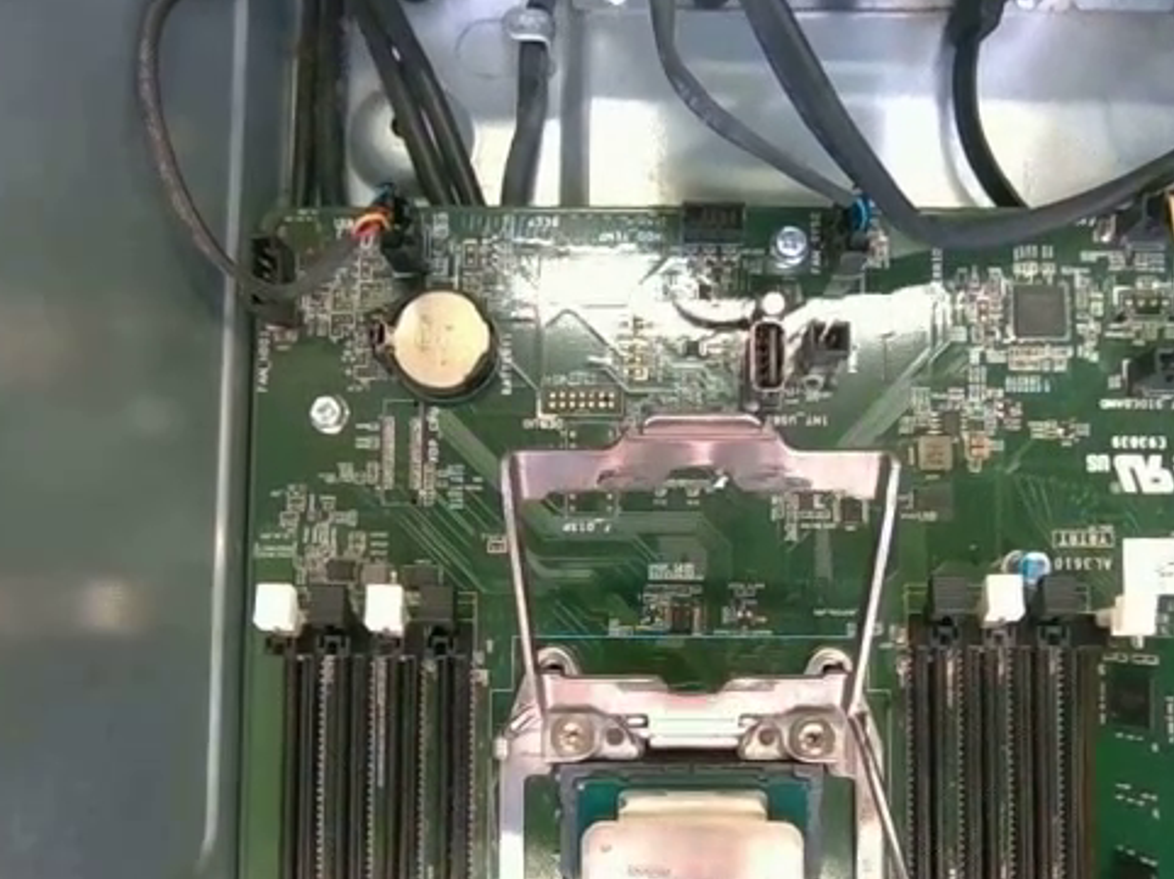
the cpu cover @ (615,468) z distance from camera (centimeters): 18.7
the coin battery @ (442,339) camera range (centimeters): 19.3
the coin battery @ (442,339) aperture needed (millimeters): 22
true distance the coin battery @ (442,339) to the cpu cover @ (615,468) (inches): 1.7
